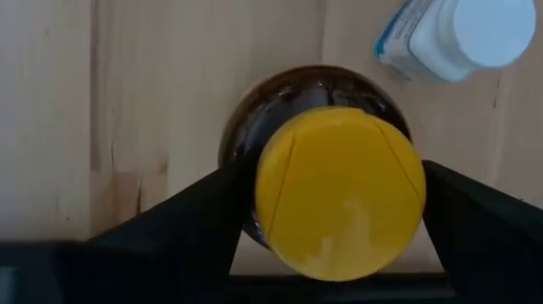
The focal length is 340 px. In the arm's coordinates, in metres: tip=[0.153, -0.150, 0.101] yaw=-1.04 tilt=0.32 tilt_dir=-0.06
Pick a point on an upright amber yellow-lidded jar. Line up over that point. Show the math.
Upright amber yellow-lidded jar: at (339, 188)
Going straight down, the gripper lands at: (335, 177)
Error right in the image ≈ -0.004 m
Error up in the image ≈ 0.003 m
Image right, in the arm's axes = (cos(yaw), sin(yaw)) = (cos(-1.04), sin(-1.04)) = (0.506, -0.862)
Image up, in the arm's axes = (-sin(yaw), cos(yaw)) = (0.862, 0.506)
Move = error right × image right + error up × image up = -0.004 × (0.506, -0.862) + 0.003 × (0.862, 0.506) = (0.001, 0.005) m
Target = tip + move = (0.153, -0.150) + (0.001, 0.005) = (0.154, -0.145) m
Distance to move = √(0.001² + 0.005²) = 0.005 m
Lined up before the move (within 0.02 m)? 0.005 < 0.02, so yes
